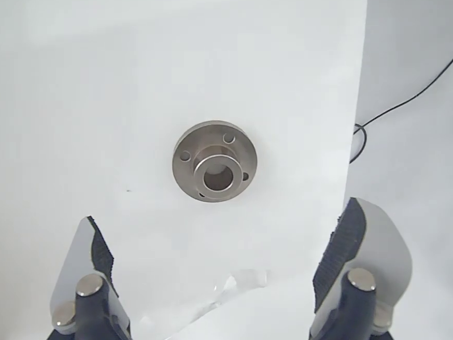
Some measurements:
1. Width across the grey steel flange, please. In millimeters, please.
Approximately 53 millimeters.
2. depth of the grey steel flange
In millimeters, please.
Approximately 145 millimeters.
